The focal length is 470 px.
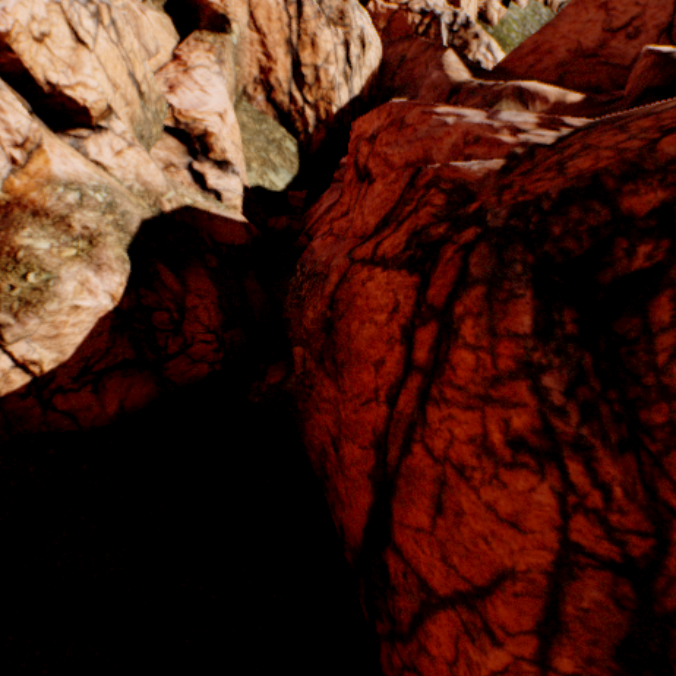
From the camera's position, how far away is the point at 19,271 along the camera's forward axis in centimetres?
1122

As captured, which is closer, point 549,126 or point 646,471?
point 646,471

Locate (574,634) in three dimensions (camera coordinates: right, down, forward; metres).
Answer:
(3.50, 4.39, 6.98)

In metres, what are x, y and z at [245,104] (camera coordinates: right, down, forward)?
(-4.97, -12.47, 24.99)

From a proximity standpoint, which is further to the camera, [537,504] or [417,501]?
[417,501]

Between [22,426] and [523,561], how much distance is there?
10973 millimetres

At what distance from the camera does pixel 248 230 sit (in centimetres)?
1776

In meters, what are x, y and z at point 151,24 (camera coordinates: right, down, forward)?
(-9.04, -15.20, 22.58)

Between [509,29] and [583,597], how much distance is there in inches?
2274

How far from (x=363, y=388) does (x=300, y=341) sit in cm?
320

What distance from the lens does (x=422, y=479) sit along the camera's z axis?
8754mm

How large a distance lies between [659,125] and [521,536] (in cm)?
702

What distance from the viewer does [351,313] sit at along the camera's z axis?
1122cm

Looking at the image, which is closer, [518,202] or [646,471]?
[646,471]

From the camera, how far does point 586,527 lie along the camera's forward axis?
263 inches

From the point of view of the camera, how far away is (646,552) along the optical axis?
6191mm

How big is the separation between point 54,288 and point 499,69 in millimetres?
30883

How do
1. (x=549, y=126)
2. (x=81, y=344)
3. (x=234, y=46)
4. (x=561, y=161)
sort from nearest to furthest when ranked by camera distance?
(x=561, y=161), (x=549, y=126), (x=81, y=344), (x=234, y=46)

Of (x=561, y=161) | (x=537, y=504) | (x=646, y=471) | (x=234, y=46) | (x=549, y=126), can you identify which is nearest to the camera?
(x=646, y=471)

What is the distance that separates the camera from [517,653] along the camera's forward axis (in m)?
7.27

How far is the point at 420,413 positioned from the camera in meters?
9.03

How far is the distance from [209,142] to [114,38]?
488 centimetres

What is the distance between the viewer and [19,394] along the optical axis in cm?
1098
